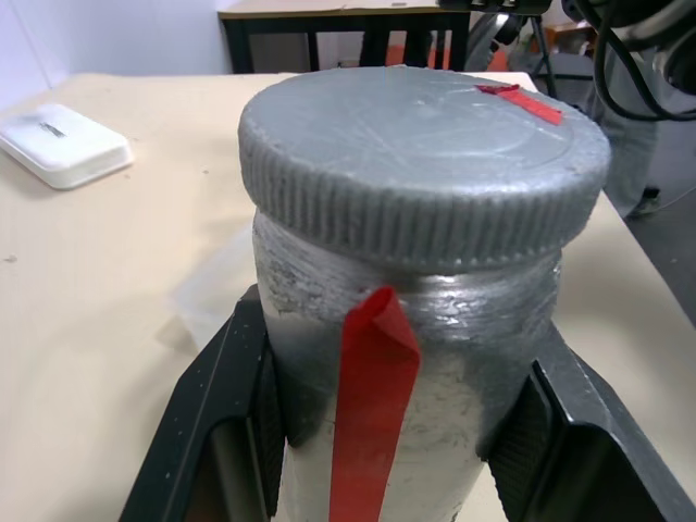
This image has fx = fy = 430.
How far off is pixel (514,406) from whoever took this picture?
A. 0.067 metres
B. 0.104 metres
A
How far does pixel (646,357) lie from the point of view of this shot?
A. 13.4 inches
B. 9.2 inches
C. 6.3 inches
B
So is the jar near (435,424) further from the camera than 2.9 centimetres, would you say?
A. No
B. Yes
B
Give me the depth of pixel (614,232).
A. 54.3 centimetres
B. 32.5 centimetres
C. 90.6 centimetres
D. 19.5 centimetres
B
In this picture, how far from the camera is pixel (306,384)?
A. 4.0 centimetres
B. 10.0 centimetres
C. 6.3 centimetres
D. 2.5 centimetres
C
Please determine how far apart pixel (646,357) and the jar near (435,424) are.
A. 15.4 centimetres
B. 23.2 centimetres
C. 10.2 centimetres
B
